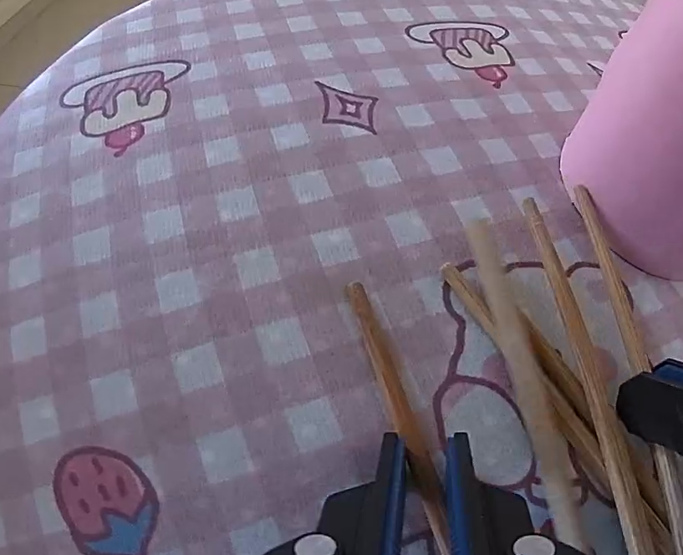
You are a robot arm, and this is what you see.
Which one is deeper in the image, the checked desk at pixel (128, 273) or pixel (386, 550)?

The checked desk at pixel (128, 273).

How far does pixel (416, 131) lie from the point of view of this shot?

Roughly 18.2 centimetres.

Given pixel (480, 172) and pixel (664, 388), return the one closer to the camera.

Pixel (664, 388).

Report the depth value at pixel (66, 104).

Roughly 17.6 centimetres.

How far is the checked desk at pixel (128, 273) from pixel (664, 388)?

Roughly 15.1 centimetres.

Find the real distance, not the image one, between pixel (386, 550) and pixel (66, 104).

Roughly 19.1 centimetres.

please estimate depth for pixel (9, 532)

Roughly 10.0 centimetres.

